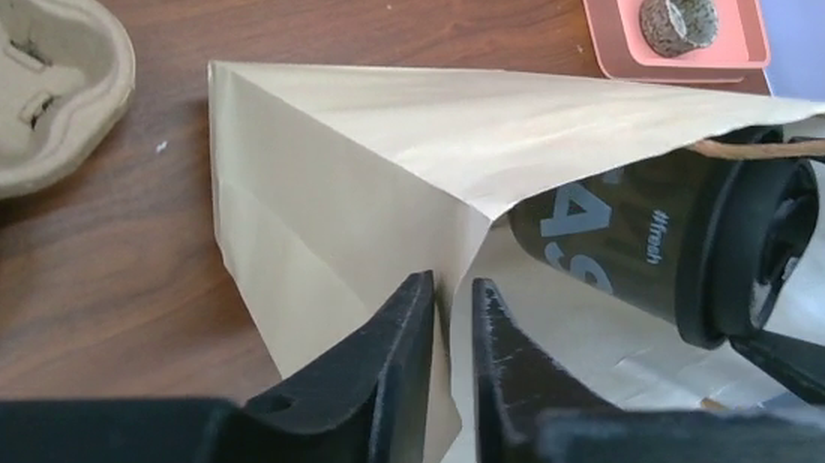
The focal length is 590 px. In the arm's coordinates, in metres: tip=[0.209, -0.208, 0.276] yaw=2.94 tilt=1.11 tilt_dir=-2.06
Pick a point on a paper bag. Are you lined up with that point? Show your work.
Paper bag: pixel (362, 177)
Where the gripper would land if it went straight down: (258, 296)
Gap right in the picture ≈ -0.016 m, ignoring height (the point only appears right of the landing spot because of the viewpoint)
Gap up in the picture ≈ 0.032 m
Picture right, in the arm's axes = (cos(yaw), sin(yaw)) = (cos(2.94), sin(2.94)) = (-0.980, 0.200)
Picture up, in the arm's axes = (-sin(yaw), cos(yaw)) = (-0.200, -0.980)
Move = gap right * picture right + gap up * picture up = -0.016 * (-0.980, 0.200) + 0.032 * (-0.200, -0.980) = (0.009, -0.035) m
Target = tip + move = (0.209, -0.208) + (0.009, -0.035) = (0.218, -0.243) m
Distance to move = sqrt(0.009^2 + (-0.035)^2) = 0.036 m
Lined up (within 0.02 m)? 0.036 >= 0.02, so no
